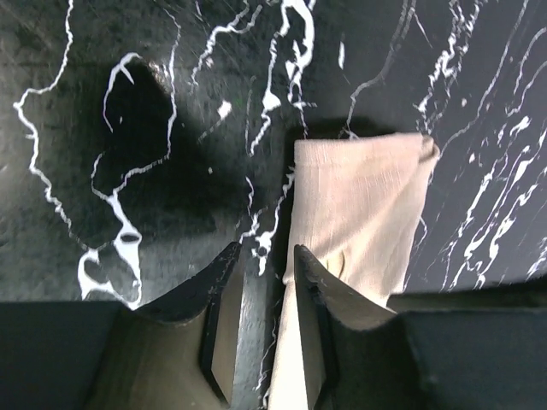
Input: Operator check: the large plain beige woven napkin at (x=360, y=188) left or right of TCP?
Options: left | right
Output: right
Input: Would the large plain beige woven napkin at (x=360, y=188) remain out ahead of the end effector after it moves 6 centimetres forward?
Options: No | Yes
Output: No
